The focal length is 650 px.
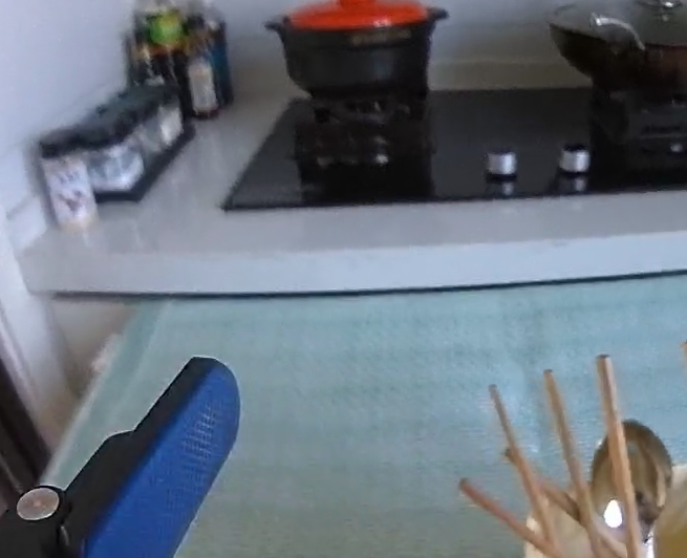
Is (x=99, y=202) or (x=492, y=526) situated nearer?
(x=492, y=526)

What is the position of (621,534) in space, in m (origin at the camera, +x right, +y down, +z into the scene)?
(0.125, 0.128, 0.276)

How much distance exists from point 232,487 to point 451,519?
167mm

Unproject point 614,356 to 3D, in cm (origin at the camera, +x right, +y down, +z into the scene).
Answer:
(23.8, 7.4, 54.3)

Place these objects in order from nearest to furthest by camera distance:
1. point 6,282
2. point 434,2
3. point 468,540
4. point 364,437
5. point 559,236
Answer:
1. point 468,540
2. point 364,437
3. point 559,236
4. point 6,282
5. point 434,2

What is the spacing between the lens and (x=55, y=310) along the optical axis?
759 mm

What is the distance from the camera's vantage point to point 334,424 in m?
0.527

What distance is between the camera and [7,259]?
69.4cm

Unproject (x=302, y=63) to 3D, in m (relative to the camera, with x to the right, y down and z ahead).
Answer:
(-0.061, -0.278, 0.820)

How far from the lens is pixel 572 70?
3.458ft

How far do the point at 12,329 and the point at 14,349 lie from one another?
2.7 cm

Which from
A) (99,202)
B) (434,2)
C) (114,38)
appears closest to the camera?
(99,202)

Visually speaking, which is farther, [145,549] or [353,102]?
[353,102]

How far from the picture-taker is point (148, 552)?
0.091 metres

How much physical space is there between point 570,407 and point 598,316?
0.422 feet

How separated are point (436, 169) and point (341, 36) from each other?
0.673 feet

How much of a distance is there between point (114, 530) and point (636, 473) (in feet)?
0.831

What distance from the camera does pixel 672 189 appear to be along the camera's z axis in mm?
676

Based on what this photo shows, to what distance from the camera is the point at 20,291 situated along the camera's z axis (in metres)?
0.716

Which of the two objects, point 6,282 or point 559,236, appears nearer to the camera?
point 559,236

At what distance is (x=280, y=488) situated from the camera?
47.4cm

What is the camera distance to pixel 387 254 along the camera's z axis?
2.119 feet

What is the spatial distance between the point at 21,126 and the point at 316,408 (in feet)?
1.632
